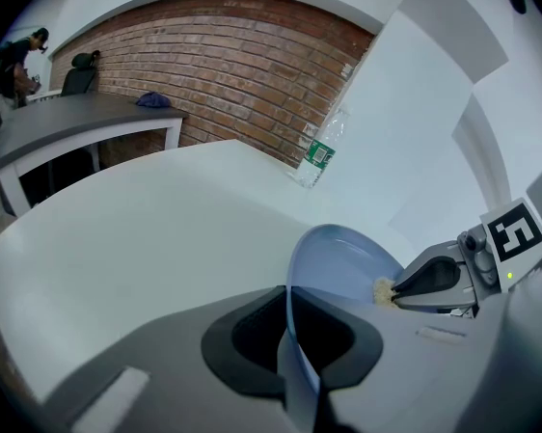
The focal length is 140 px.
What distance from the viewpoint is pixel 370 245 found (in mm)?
194

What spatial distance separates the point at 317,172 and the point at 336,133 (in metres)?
0.102

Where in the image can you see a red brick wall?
[227,82]

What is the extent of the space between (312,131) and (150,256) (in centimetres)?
66.7

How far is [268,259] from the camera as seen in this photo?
0.503 ft

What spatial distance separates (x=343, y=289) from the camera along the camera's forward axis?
0.150 meters

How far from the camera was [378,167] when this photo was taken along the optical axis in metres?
0.399

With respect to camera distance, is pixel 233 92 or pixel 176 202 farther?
pixel 233 92

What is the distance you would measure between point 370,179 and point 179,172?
536 millimetres

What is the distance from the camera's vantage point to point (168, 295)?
0.292ft

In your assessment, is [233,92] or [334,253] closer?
[334,253]

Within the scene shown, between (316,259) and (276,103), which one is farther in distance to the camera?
(276,103)

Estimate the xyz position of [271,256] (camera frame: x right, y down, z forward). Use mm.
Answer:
(0, 44, 159)

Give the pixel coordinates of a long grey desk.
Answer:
(82,124)

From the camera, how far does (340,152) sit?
0.412m

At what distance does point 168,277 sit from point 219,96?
0.767 m

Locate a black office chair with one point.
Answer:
(84, 65)

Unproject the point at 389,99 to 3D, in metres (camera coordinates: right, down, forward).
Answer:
(0.347, -0.360, 0.285)

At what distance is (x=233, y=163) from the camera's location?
1.012 ft

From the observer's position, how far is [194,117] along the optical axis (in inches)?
24.34
